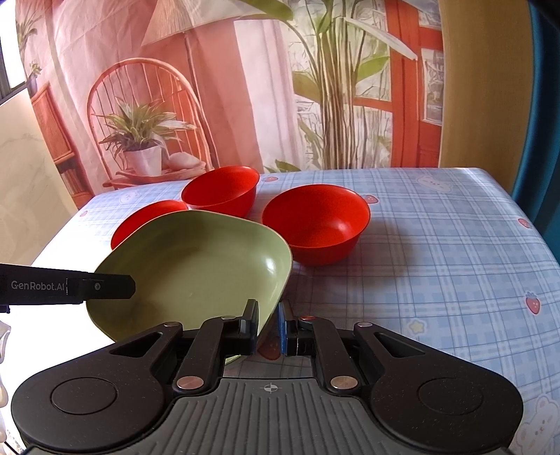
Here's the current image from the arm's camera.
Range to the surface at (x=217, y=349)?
I'd say 7.3 centimeters.

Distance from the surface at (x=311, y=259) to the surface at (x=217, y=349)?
I get 19.7 centimeters.

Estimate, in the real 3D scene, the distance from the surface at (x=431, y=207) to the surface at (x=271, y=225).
The distance is about 23.7 centimeters.

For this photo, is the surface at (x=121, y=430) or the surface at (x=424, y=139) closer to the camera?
Closer: the surface at (x=121, y=430)

